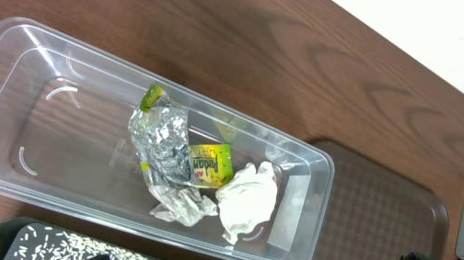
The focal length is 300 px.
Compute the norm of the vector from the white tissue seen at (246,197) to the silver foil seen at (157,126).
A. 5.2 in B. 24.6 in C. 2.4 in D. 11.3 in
A
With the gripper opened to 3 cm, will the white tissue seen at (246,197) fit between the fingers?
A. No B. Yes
A
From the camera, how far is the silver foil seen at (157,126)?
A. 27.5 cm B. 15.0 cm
A
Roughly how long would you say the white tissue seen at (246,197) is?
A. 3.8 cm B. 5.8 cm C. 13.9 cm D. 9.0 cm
D
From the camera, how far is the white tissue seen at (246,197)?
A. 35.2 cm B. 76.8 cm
A
